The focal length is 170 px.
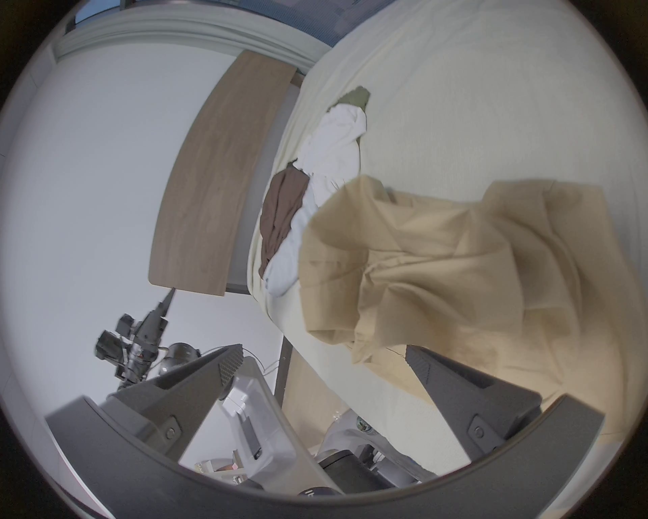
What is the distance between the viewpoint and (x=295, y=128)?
2.222 ft

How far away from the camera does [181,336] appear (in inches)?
29.35

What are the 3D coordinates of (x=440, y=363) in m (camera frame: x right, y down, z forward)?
(0.051, 0.046, 0.062)

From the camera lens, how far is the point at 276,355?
108.0cm

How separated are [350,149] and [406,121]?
0.115m

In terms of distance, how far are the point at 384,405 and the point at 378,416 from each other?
0.023 m

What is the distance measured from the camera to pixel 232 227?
2.565ft

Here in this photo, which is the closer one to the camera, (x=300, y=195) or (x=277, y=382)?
(x=300, y=195)

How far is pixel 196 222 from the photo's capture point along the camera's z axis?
2.277 feet

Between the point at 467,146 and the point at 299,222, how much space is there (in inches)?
13.59

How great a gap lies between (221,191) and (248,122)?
15.68 inches

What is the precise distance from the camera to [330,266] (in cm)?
16.5

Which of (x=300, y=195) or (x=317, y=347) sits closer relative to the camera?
(x=317, y=347)

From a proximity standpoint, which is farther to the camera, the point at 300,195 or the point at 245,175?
the point at 245,175

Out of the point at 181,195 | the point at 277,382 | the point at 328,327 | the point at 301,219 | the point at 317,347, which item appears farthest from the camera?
the point at 277,382

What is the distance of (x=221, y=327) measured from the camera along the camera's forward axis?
86.2 centimetres

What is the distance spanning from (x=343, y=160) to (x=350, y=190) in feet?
0.470

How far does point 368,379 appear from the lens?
0.211m

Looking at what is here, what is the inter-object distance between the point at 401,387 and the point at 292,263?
1.033 feet

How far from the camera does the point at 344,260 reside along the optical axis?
0.171 metres

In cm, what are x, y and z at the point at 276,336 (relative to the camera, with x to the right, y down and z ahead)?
(-31.1, 48.3, 104.9)

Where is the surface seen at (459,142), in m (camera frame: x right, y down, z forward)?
(0.161, -0.142, 0.153)

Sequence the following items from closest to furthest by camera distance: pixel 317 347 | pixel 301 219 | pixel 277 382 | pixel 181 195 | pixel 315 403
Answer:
pixel 317 347, pixel 301 219, pixel 181 195, pixel 315 403, pixel 277 382
